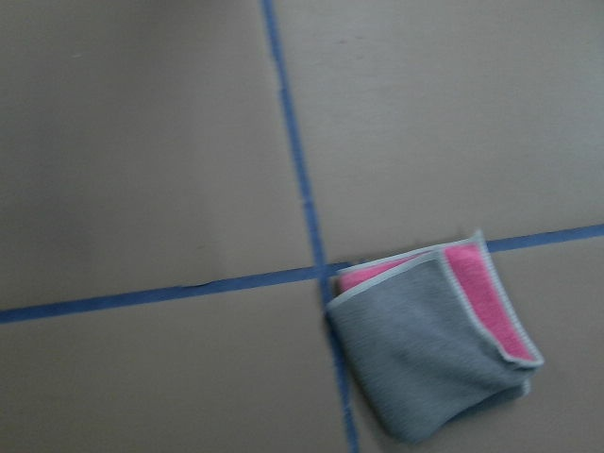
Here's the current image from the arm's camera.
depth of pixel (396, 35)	39.6 centimetres
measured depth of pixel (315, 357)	31.8 centimetres
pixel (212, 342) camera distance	31.2 centimetres
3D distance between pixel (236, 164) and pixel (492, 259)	21.8 centimetres
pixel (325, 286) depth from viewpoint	33.3 centimetres
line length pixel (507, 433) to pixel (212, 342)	22.3 centimetres
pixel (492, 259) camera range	35.0 centimetres
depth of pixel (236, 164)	35.1 centimetres
